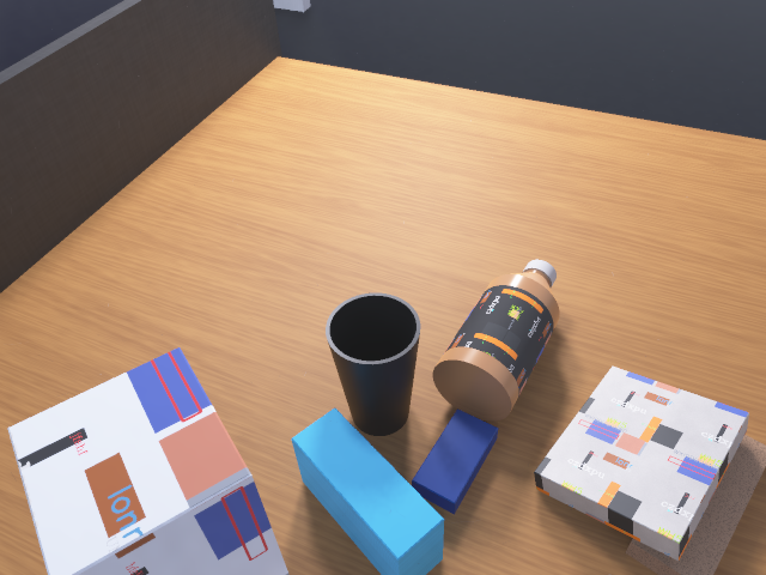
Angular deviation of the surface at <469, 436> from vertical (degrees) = 90
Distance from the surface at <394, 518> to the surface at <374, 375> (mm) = 98
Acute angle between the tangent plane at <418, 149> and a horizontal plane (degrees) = 0
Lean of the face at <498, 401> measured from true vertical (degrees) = 0
